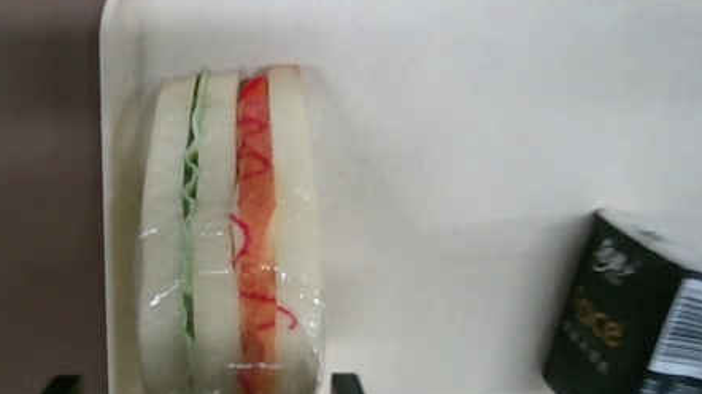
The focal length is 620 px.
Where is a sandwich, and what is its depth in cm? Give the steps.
Pixel: (232, 289)
Endpoints: (138, 300), (322, 296)
Size in pixels = √((322 - 138)² + (300 - 296)²) = 184 px
Real size ≈ 5.0 cm
Distance = focal length · real size / size in pixels = 620 · 5.0 / 184 = 16.8 cm
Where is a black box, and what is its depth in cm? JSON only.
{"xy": [644, 340], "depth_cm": 19.1}
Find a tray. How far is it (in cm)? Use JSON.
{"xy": [447, 83], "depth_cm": 21.5}
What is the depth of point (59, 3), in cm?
20.4
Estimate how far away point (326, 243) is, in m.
0.23
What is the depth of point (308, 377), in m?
0.16
